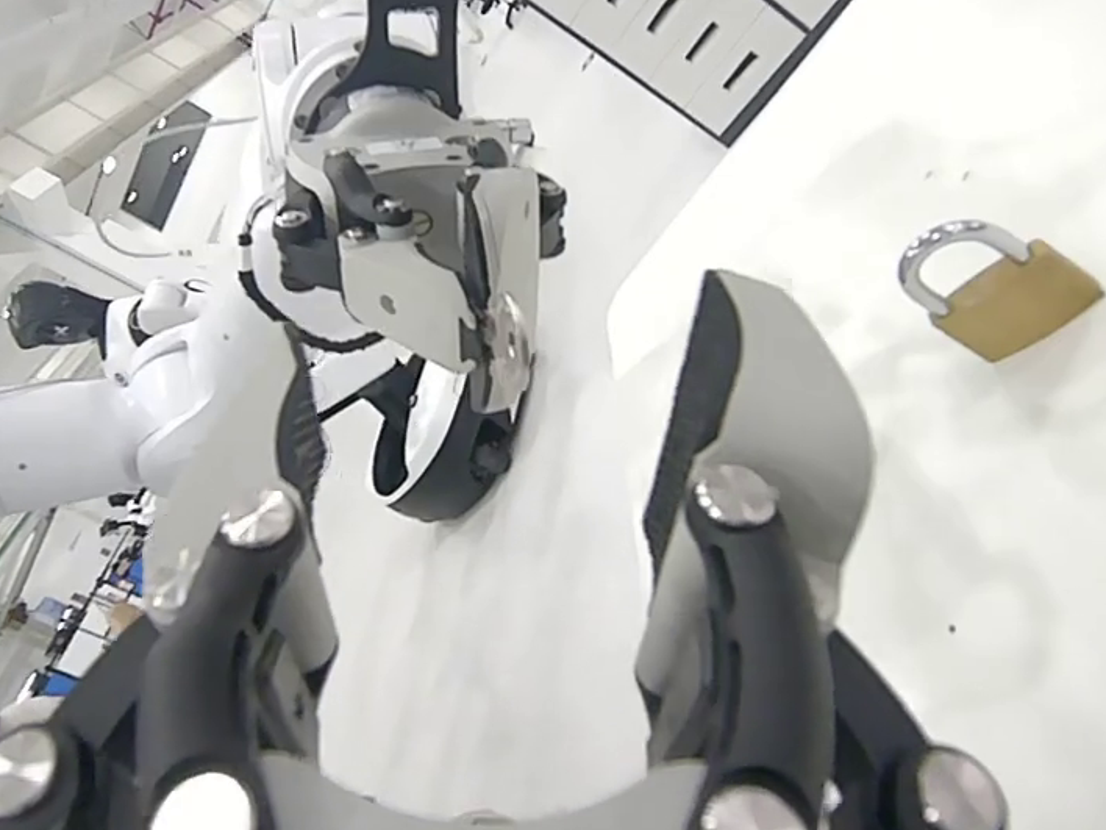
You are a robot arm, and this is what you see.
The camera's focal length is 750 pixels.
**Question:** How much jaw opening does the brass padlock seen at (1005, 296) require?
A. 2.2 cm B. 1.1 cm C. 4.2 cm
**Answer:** C

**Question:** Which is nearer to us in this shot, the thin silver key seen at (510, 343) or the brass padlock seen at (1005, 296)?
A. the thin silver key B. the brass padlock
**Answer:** A

